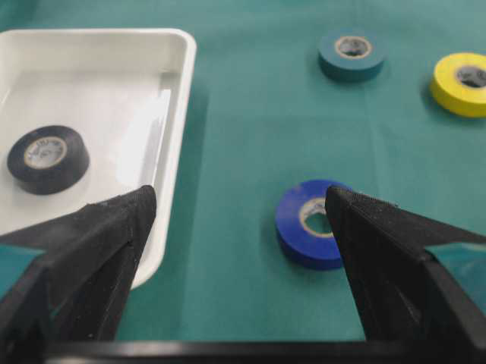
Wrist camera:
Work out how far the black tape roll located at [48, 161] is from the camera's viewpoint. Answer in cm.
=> Around 43.1 centimeters.
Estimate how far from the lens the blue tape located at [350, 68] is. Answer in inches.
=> Close to 19.4 inches.
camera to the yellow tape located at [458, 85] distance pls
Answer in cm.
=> 47.3 centimeters from the camera.
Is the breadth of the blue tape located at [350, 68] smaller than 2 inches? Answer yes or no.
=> No.
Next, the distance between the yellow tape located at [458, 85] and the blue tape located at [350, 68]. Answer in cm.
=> It comes to 10.6 centimeters.
